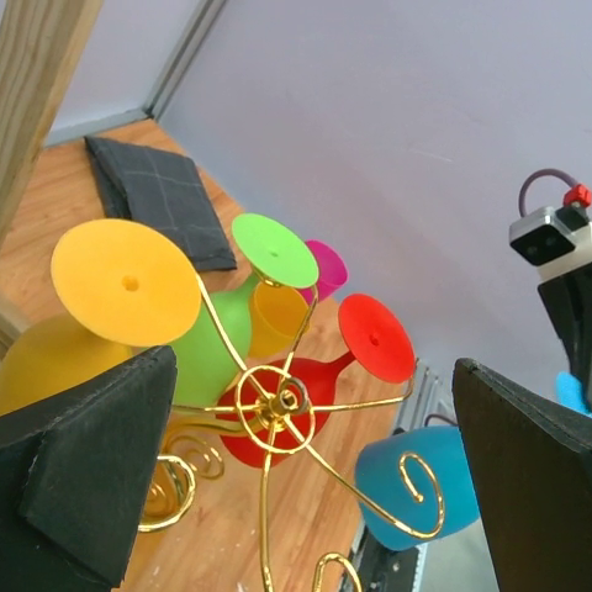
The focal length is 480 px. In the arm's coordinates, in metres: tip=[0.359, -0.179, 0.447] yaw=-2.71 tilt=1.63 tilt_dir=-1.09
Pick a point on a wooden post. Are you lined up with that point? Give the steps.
Wooden post: at (42, 36)
Spot straight below the gripper: below the image
Gap right in the image ≈ -0.154 m
Gap up in the image ≈ 0.226 m
Image right, in the arm's axes = (cos(yaw), sin(yaw)) = (cos(-2.71), sin(-2.71)) = (-0.908, -0.418)
Image up, in the arm's axes = (-sin(yaw), cos(yaw)) = (0.418, -0.908)
Move = gap right × image right + gap up × image up = -0.154 × (-0.908, -0.418) + 0.226 × (0.418, -0.908) = (0.234, -0.141) m
Target = tip + move = (0.359, -0.179) + (0.234, -0.141) = (0.593, -0.320) m
Length of the move = √(0.234² + (-0.141)²) = 0.273 m
Lined up (within 0.02 m)? 0.273 ≥ 0.02, so no
